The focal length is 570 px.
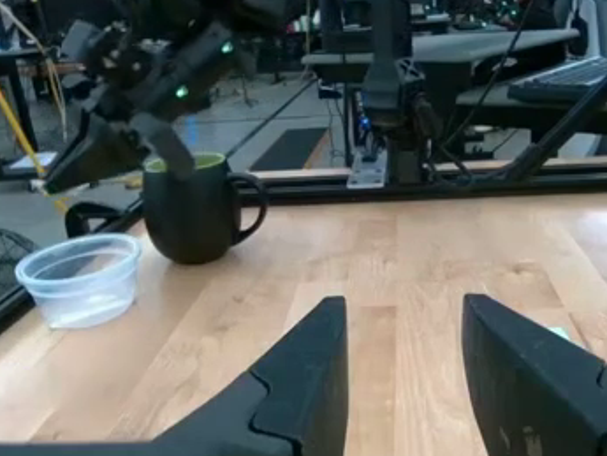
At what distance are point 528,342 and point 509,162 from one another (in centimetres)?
74.5

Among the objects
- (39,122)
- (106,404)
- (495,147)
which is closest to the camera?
(106,404)

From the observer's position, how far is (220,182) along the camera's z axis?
594 millimetres

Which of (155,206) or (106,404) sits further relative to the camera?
(155,206)

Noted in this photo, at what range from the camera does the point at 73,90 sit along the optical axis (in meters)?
0.525

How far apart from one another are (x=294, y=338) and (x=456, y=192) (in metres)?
0.680

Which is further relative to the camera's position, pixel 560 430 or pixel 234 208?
pixel 234 208

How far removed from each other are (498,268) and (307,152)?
9.823 ft

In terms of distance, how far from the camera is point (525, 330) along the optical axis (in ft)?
0.278

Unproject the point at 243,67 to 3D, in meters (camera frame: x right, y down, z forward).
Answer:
(-0.055, -0.151, 0.540)

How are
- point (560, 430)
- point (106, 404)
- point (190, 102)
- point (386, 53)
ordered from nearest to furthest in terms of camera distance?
point (560, 430)
point (106, 404)
point (190, 102)
point (386, 53)

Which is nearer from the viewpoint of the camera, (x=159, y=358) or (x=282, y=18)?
(x=159, y=358)

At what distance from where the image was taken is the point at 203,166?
22.93 inches

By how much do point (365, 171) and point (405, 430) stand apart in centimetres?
49.8

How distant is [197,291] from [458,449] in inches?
12.20

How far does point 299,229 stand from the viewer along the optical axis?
0.684 m

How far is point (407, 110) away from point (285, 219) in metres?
0.207

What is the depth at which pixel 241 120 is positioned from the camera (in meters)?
4.420

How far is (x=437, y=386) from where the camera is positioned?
386 mm

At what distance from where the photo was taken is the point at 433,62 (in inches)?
40.26

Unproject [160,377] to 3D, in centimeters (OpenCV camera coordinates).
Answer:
(-10.5, 11.1, 43.6)

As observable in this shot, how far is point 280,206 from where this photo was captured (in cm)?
77.3

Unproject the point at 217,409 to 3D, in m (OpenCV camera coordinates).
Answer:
(-0.010, 0.020, 0.065)
